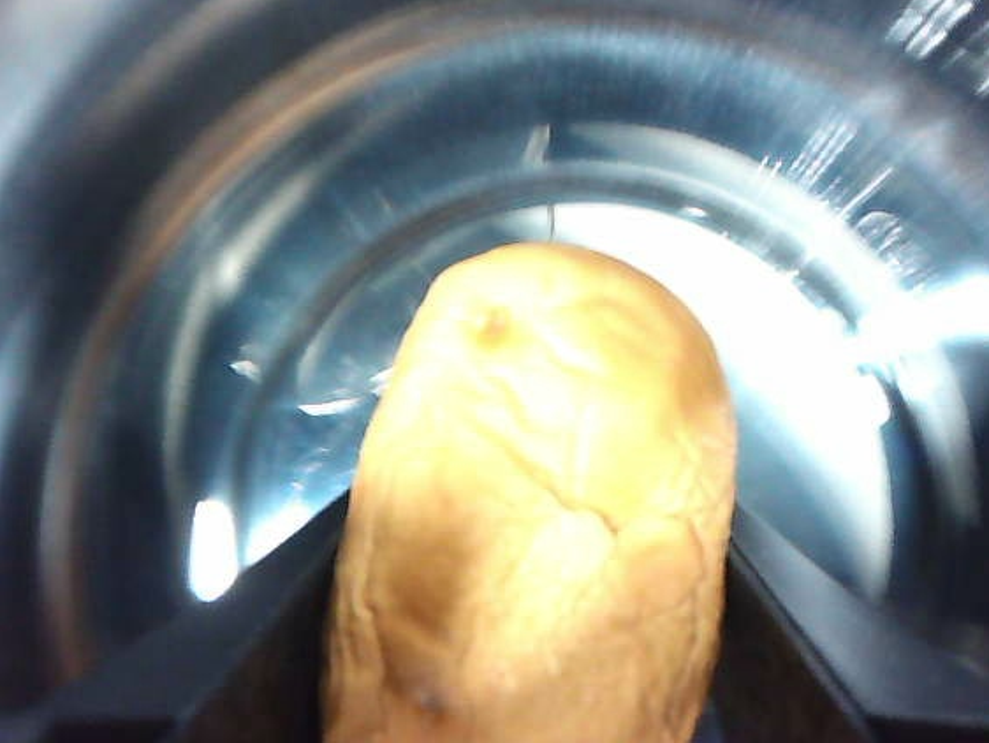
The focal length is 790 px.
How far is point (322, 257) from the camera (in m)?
0.17
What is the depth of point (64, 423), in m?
0.15
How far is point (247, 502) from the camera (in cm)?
16.8
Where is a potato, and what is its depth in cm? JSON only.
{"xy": [530, 585], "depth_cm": 8.5}
